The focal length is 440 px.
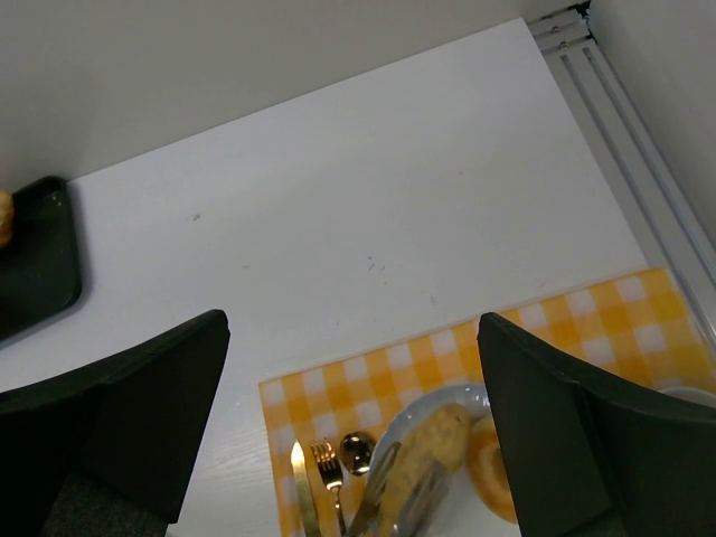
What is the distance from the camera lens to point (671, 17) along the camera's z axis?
17.96 inches

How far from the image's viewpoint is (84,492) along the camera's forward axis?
7.8 cm

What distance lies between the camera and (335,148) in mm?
609

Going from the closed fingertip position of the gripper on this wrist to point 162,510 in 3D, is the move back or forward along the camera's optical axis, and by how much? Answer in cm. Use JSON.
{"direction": "back", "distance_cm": 4.3}

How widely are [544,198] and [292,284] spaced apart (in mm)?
324

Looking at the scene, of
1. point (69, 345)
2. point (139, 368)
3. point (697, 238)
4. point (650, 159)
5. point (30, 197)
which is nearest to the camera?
point (139, 368)

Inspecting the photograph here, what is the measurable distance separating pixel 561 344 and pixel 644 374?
0.082 meters

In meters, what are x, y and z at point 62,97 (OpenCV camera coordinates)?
(-0.393, -0.215, 0.557)

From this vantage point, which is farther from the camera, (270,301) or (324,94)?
(324,94)

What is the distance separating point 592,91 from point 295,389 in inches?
20.72

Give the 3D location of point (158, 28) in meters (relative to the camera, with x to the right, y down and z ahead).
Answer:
(-0.242, -0.273, 0.500)

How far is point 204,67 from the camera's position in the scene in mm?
563

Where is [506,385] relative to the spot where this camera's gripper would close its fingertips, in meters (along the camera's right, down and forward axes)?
(0.043, 0.013, -0.033)

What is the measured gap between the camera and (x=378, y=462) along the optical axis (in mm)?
429

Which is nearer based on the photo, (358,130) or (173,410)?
(173,410)

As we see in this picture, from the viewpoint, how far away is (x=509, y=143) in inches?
21.72

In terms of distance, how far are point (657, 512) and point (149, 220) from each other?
694mm

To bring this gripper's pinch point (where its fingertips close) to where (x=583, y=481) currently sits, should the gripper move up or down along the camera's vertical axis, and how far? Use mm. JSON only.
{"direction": "down", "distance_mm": 17}

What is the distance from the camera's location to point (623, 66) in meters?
0.553

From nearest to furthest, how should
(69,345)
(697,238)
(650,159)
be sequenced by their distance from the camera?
(697,238) → (650,159) → (69,345)

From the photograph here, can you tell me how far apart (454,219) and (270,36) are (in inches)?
12.76

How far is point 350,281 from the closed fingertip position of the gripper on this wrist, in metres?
0.391

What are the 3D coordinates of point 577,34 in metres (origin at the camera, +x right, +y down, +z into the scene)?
(0.286, -0.315, 0.591)

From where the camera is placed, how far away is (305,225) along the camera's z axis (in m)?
0.580

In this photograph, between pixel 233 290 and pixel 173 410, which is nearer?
pixel 173 410

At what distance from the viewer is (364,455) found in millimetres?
454

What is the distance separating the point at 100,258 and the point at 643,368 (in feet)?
2.324
